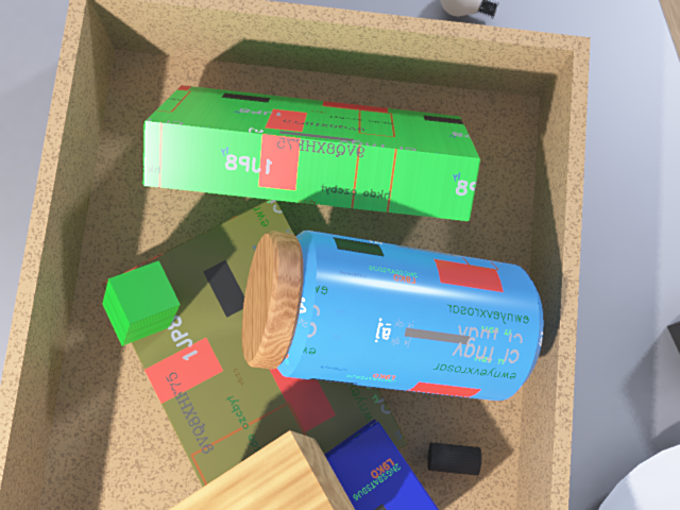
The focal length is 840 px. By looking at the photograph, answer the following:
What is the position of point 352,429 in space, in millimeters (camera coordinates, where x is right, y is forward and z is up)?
(7, 492, -102)

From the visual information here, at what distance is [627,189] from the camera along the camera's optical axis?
55.2 cm

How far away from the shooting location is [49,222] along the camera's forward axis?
18.12 inches

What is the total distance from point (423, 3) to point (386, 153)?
175mm

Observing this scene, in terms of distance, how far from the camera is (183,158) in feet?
1.473

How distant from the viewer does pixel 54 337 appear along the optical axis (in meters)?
0.492

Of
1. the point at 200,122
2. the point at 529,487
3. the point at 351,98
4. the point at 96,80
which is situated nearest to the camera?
the point at 200,122

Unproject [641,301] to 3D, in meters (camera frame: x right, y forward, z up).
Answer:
(0.192, 0.538, -0.029)

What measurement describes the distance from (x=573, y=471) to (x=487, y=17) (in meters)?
0.301

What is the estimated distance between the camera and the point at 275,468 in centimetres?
41.1

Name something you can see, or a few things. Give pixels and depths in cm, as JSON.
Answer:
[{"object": "cap", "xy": [454, 458], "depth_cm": 49.6}, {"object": "jar", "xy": [390, 317], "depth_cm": 41.2}, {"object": "box", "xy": [311, 152], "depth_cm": 44.6}, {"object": "block", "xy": [140, 303], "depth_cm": 45.7}]

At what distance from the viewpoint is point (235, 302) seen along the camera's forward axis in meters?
0.504

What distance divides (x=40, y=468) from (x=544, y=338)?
30.2 cm

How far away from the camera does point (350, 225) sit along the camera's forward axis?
537mm

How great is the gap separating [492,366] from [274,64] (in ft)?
0.813

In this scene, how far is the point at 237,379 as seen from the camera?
0.495 metres

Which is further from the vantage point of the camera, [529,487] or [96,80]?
[96,80]

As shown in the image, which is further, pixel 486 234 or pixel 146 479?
pixel 486 234
